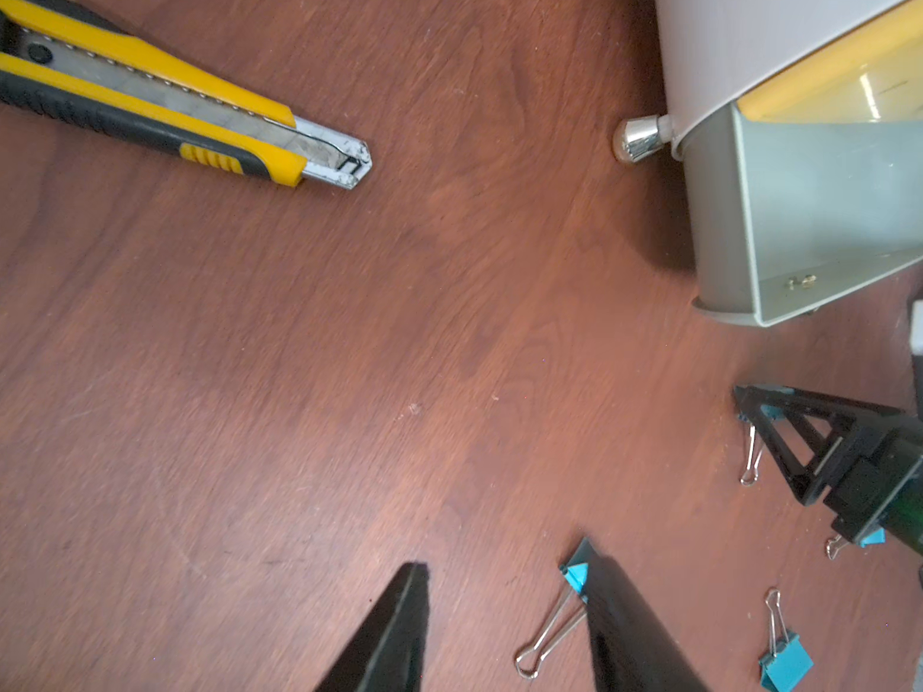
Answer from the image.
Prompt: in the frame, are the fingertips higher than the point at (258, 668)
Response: Yes.

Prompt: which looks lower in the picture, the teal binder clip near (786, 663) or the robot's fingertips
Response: The teal binder clip near (786, 663) is lower in the picture.

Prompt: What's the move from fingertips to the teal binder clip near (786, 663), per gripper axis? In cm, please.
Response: I'd say 25.2 cm to the right, 32.2 cm down and 13.9 cm forward.

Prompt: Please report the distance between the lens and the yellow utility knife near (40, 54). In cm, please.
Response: I'd say 12.3 cm.

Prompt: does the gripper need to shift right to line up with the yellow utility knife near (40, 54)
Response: No

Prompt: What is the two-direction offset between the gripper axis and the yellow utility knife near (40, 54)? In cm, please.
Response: The sideways and vertical offset from the gripper's axis to the yellow utility knife near (40, 54) is 14.6 cm to the left and 10.8 cm up.

